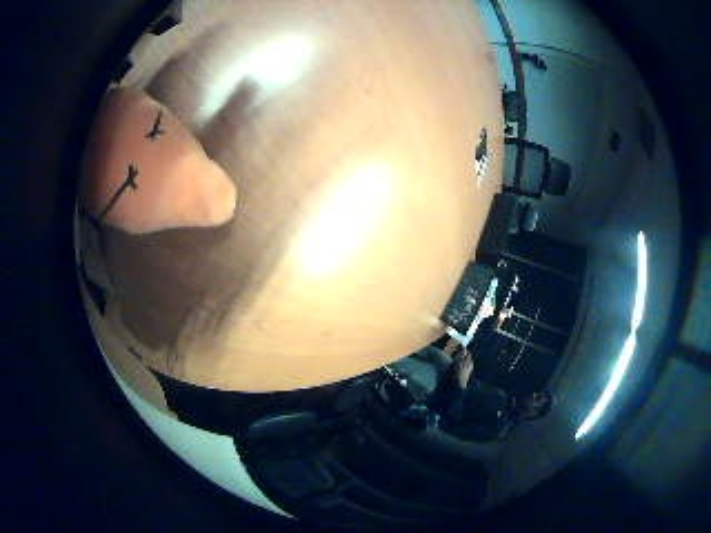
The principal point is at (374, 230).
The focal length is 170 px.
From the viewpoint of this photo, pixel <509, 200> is 74 cm away.
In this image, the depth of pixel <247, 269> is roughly 10 cm.
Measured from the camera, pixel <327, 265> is 15 cm away.
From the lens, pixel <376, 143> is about 15 cm away.
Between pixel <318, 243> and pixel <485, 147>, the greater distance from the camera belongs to pixel <485, 147>.
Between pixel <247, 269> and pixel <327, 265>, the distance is 7 cm.
